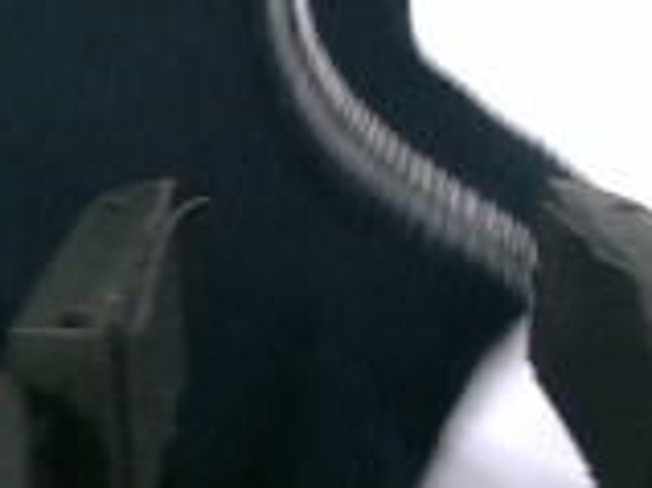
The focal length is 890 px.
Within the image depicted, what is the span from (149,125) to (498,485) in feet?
0.293

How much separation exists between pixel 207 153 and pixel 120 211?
6.5 centimetres

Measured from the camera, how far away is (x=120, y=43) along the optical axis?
174 millimetres

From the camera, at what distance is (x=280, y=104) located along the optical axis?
0.539 feet

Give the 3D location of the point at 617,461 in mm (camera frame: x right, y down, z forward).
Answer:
(28, 21, 88)

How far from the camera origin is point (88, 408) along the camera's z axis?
0.076 metres

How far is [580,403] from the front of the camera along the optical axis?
0.315ft

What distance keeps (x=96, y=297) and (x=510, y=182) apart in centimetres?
8.9

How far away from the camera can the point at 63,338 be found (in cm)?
7.5

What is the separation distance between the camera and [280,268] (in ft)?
0.494

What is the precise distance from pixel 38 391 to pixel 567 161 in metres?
0.110

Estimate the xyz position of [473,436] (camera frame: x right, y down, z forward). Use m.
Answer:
(0.022, 0.028, 0.132)

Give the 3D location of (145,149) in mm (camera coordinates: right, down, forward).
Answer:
(-33, -18, 164)

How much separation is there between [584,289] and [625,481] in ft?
0.065

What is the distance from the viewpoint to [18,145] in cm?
16.4

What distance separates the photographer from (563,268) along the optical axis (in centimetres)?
9.9

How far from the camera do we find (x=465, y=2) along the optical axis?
0.178 metres
